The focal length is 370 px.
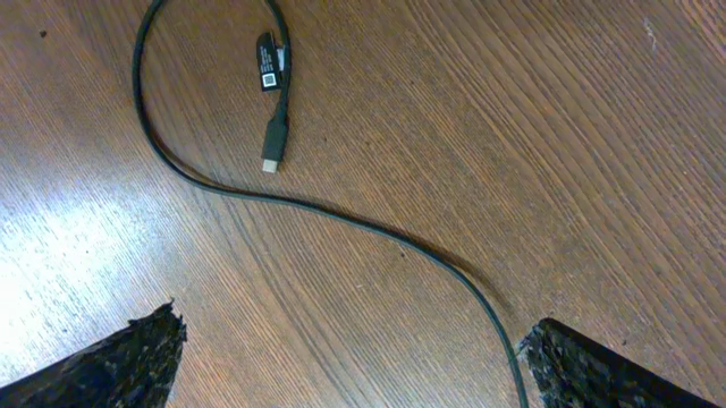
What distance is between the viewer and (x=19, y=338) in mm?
261

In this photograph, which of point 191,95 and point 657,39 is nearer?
point 657,39

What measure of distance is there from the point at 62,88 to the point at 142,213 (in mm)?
104

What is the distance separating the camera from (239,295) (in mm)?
231

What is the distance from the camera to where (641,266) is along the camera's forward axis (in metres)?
0.19

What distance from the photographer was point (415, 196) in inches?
8.29

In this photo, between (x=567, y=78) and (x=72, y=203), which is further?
(x=72, y=203)

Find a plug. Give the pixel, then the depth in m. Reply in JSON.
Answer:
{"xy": [273, 145], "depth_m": 0.222}

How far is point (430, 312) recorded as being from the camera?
21.1cm

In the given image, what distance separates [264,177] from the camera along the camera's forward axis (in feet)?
0.74

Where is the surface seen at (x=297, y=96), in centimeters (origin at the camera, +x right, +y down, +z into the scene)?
(-4.0, -6.5, 22.1)

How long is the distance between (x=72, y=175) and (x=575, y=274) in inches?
12.75

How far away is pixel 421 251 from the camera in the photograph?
0.21 meters

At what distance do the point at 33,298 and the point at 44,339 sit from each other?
3.0 cm

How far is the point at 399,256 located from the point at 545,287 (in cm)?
8.1

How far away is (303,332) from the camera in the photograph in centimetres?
22.5

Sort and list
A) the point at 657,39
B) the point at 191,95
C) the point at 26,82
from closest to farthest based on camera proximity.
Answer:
the point at 657,39, the point at 191,95, the point at 26,82

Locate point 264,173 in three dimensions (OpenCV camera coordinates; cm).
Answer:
(-6.1, -1.9, 22.6)
